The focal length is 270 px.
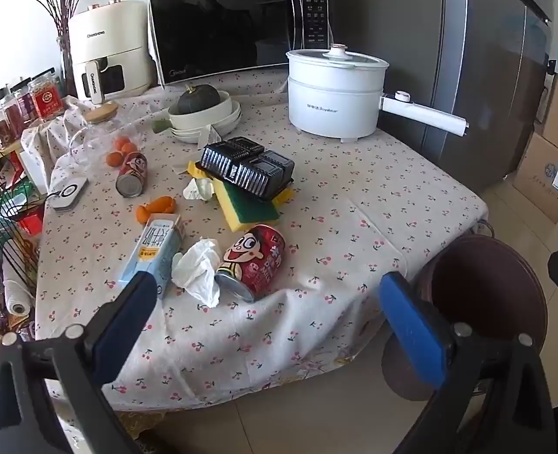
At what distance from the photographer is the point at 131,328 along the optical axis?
0.083 meters

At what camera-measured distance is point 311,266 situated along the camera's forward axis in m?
0.310

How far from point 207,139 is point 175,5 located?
13.65 inches

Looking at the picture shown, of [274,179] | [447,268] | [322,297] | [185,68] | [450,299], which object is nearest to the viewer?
[322,297]

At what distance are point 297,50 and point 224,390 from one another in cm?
68.0

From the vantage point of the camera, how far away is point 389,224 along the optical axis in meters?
0.361

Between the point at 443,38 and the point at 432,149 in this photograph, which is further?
the point at 432,149

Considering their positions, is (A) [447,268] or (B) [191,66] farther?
(B) [191,66]

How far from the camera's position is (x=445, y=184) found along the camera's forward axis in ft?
1.421

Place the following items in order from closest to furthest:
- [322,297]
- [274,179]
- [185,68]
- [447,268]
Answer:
[322,297], [274,179], [447,268], [185,68]

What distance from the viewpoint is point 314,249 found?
0.329 m

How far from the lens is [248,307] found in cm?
27.9

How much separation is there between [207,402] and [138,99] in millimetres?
679

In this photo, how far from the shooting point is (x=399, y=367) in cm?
41.7

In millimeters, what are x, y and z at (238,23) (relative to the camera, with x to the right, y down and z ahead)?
(-92, -476, 490)

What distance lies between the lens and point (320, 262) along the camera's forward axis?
31.5cm

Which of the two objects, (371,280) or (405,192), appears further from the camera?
(405,192)

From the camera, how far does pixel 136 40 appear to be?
1.623 feet

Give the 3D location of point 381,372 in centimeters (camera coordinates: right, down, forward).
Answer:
(22.5, 32.3, 49.3)

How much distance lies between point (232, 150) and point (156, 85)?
529 mm

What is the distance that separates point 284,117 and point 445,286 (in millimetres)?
551

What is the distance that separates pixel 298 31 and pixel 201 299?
25.13 inches

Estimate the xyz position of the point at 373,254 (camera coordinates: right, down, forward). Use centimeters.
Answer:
(11.9, 3.6, 31.9)
